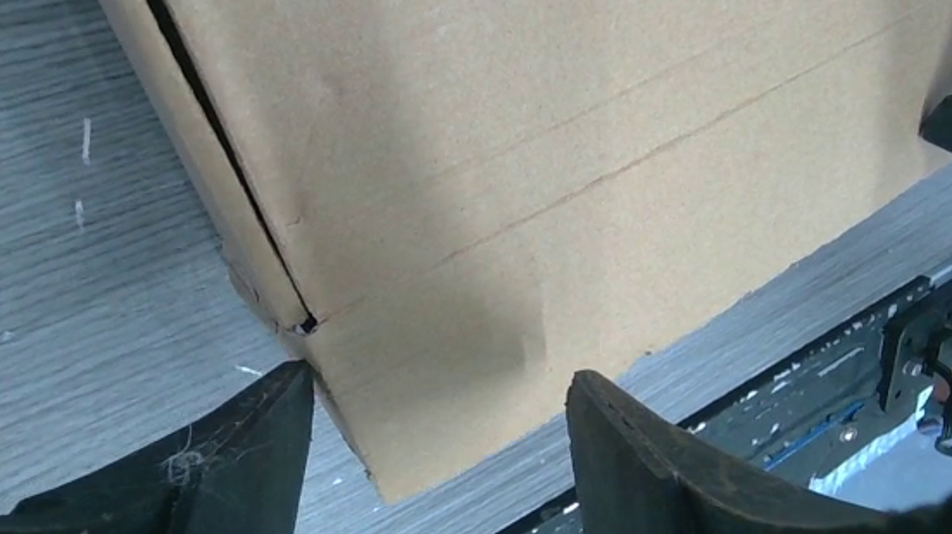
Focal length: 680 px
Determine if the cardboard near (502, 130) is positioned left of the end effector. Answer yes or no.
no
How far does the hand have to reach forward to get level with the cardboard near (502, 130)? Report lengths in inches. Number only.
1.0
